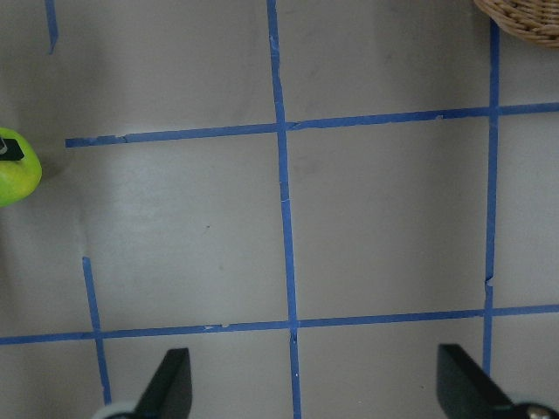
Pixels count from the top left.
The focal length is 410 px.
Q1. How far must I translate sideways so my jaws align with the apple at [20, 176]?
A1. Estimate: 27.6 centimetres to the left.

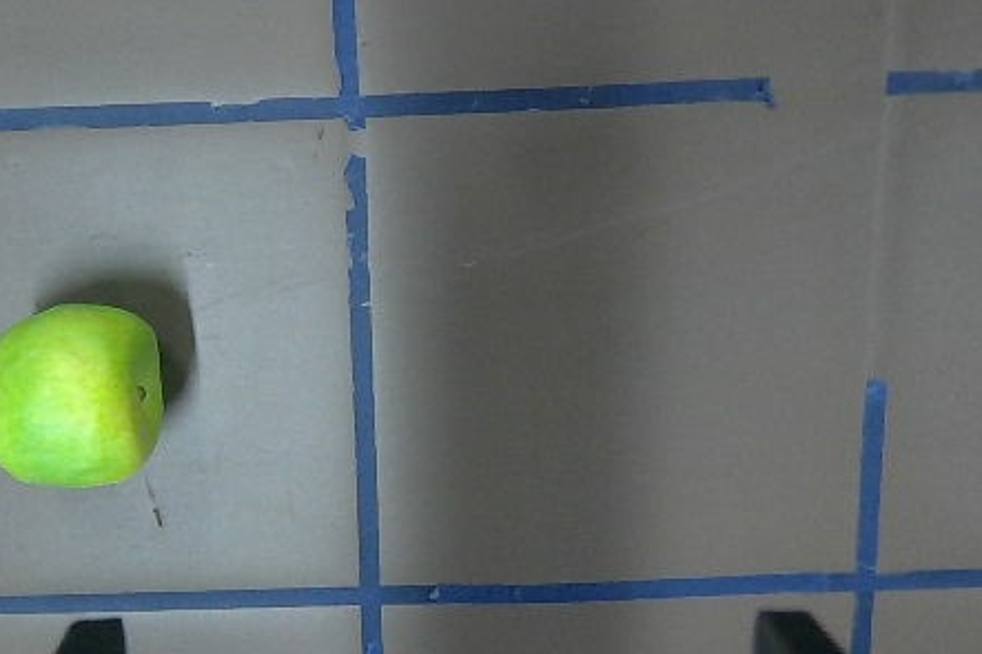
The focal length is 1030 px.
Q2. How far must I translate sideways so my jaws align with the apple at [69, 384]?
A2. Estimate: 12.8 centimetres to the left.

